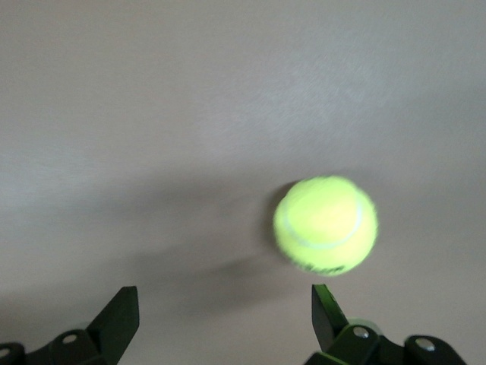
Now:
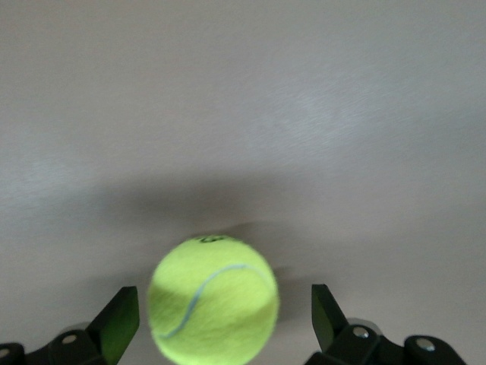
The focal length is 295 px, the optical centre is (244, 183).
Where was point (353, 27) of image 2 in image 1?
[402, 12]
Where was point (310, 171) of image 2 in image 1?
[371, 130]
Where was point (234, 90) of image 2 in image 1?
[308, 68]
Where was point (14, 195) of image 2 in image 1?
[133, 163]
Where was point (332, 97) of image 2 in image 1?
[387, 70]
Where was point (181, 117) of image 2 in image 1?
[266, 92]
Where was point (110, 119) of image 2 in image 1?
[209, 97]
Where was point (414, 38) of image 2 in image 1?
[453, 17]
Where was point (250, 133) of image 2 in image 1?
[322, 102]
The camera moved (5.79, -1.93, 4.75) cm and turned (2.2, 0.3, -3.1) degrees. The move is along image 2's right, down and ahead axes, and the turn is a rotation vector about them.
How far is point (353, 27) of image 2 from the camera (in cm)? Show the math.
In image 1: (402, 12)
Lens distortion: small
Without the rotation = (402, 12) rotated by (-2.2, -0.3, 3.1) degrees = (405, 36)
Disparity in x = 405 - 353 = 52 px
Pixels from centre = 405 - 244 = 161 px
Depth = (focal length · move right - pixels from centre · move ahead) / disparity = (295 · 5.79 - 161 · 4.75) / 52 = (1708.05 - 764.75) / 52 = 943.3 / 52 = 18.1 cm
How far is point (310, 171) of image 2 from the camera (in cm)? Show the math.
In image 1: (371, 130)
Lens distortion: small
Without the rotation = (371, 130) rotated by (-2.2, -0.3, 3.1) degrees = (371, 149)
Disparity in x = 371 - 310 = 61 px
Pixels from centre = 371 - 244 = 127 px
Depth = (focal length · move right - pixels from centre · move ahead) / disparity = (295 · 5.79 - 127 · 4.75) / 61 = (1708.05 - 603.25) / 61 = 1104.8 / 61 = 18.1 cm
